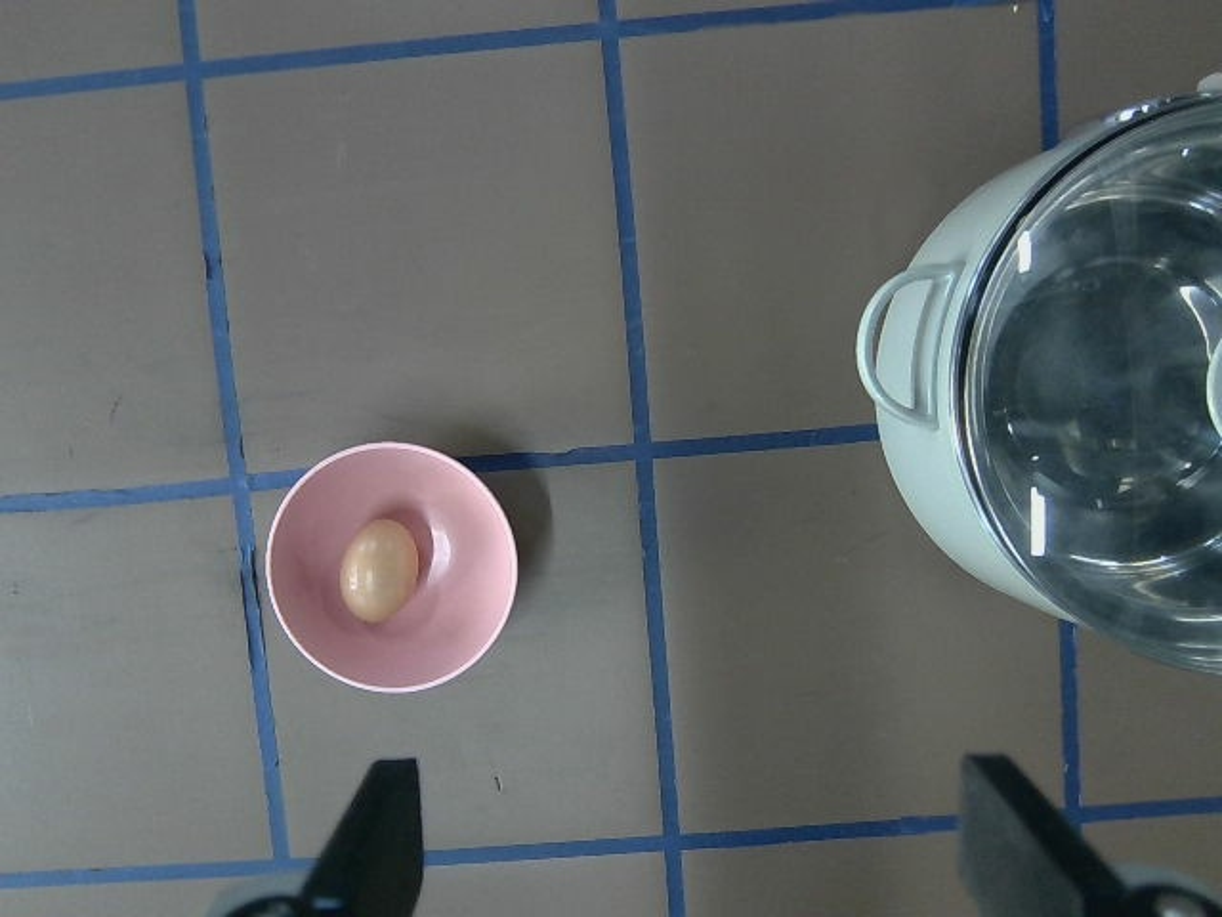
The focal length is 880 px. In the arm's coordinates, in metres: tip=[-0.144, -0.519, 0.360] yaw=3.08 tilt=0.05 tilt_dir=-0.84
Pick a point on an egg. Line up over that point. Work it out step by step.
Egg: pixel (379, 570)
Going straight down, the gripper lands at: (660, 516)
Error right in the image ≈ -0.157 m
Error up in the image ≈ -0.024 m
Image right, in the arm's axes = (cos(yaw), sin(yaw)) = (cos(3.08), sin(3.08)) = (-0.998, 0.062)
Image up, in the arm's axes = (-sin(yaw), cos(yaw)) = (-0.062, -0.998)
Move = error right × image right + error up × image up = -0.157 × (-0.998, 0.062) + (-0.024) × (-0.062, -0.998) = (0.158, 0.014) m
New position = tip + move = (-0.144, -0.519) + (0.158, 0.014) = (0.014, -0.505) m
Distance to move = √(0.158² + 0.014²) = 0.159 m
Lined up before moving (within 0.02 m)? 0.159 ≥ 0.02, so no
